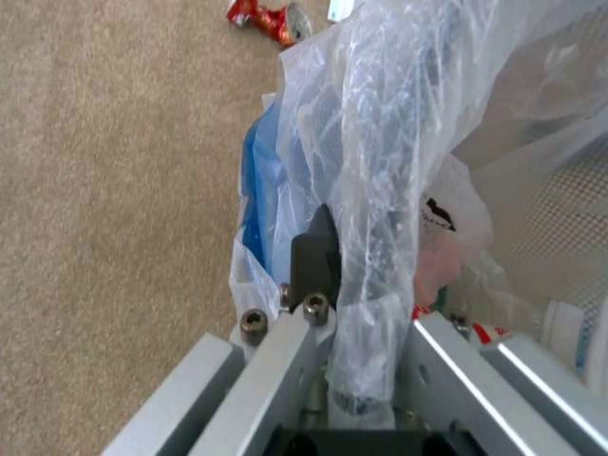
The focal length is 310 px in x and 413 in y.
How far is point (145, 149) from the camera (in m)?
0.377
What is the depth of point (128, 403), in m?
0.299
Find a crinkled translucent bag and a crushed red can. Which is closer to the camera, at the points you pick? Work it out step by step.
Crinkled translucent bag: at (383, 92), depth ≈ 10.2 cm
Crushed red can: at (288, 26), depth ≈ 45.3 cm
Compare the depths: 10.2 < 45.3
Closer to the camera: crinkled translucent bag
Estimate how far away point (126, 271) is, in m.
0.332
